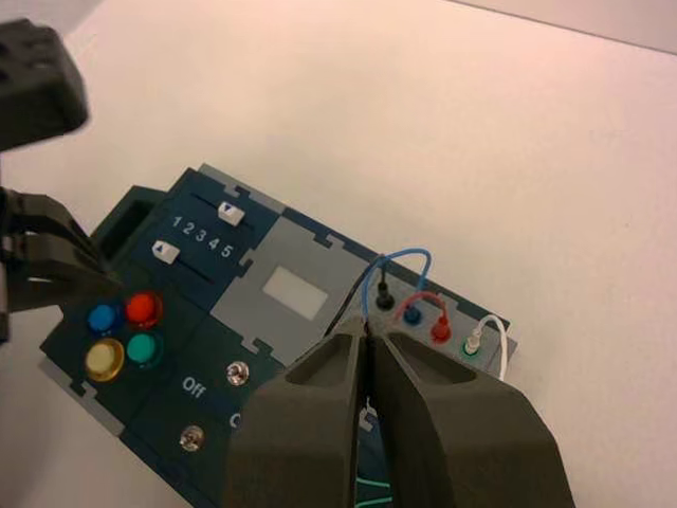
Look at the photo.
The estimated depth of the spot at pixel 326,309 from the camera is 34.7 cm.
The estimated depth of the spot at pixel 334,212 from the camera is 47.9 cm.
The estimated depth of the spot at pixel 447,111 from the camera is 50.7 cm.
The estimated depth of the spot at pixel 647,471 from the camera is 34.0 cm.
